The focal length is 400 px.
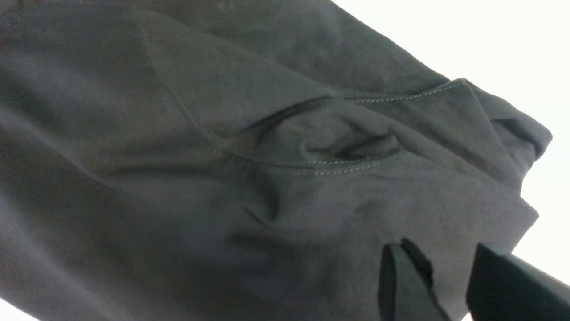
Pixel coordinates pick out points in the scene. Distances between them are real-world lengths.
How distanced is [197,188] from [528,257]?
0.666 feet

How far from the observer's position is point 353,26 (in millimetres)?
243

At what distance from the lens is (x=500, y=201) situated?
0.779 feet

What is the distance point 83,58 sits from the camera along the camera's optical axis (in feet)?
0.744

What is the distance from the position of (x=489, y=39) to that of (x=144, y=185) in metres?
0.229

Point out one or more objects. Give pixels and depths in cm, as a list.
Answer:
- cloth [267, 156]: 22.6 cm

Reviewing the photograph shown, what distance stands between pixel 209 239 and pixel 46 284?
91 millimetres

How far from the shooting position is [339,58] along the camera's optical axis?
24.3cm

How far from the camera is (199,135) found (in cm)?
22.6

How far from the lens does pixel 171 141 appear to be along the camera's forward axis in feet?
0.739

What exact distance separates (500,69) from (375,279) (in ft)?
0.506

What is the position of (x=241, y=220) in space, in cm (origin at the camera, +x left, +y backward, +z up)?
(2.9, -22.5, -2.9)

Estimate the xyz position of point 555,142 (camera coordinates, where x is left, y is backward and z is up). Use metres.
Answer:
(-0.165, -0.255, 0.016)

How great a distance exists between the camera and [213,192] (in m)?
0.227

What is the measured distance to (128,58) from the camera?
0.745 feet
